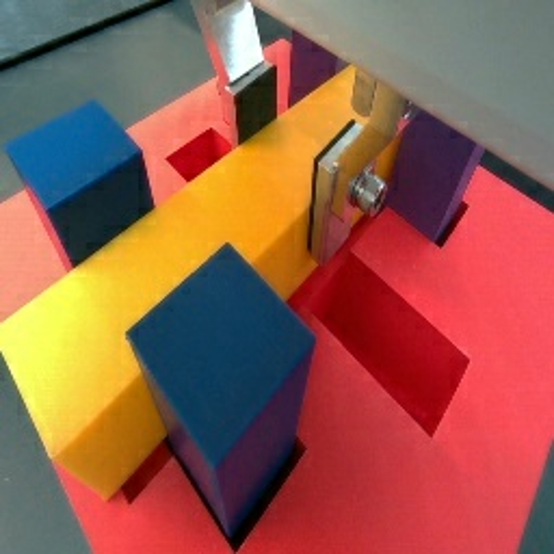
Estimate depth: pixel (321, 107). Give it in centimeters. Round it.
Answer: 15 cm.
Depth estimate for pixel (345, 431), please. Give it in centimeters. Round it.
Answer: 12 cm.
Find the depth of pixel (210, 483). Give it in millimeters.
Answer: 76 mm.
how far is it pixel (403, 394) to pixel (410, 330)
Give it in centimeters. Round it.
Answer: 3 cm.
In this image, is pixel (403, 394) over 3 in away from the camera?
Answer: Yes.
